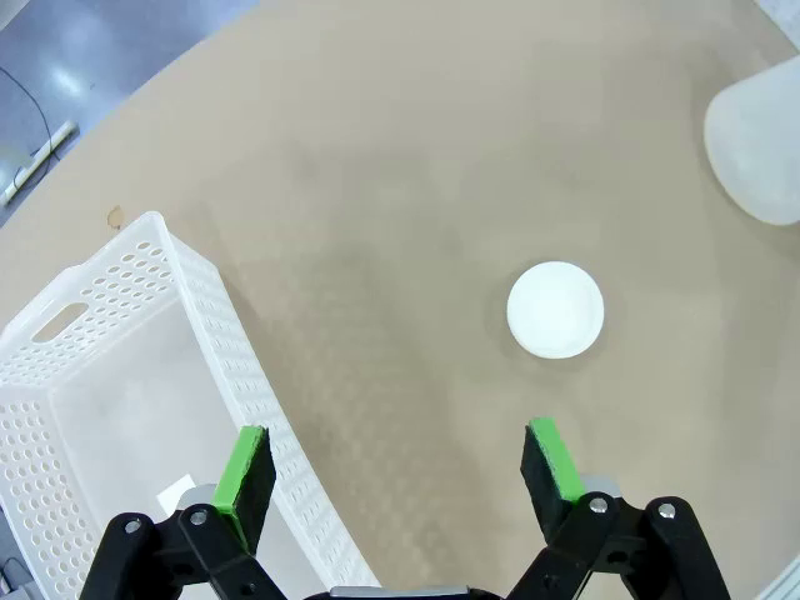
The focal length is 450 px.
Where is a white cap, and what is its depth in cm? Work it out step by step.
Position in the image: (554, 309)
Edge pixels: (555, 261), (555, 358)
Apparent size = 358 - 261 = 97 px
Actual size: about 5.3 cm
Distance from the camera = focal length * actual size / apparent size = 450 * 5.3 / 97 = 24.6 cm
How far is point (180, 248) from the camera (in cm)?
21.2
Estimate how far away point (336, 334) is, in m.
0.257
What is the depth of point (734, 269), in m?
0.237
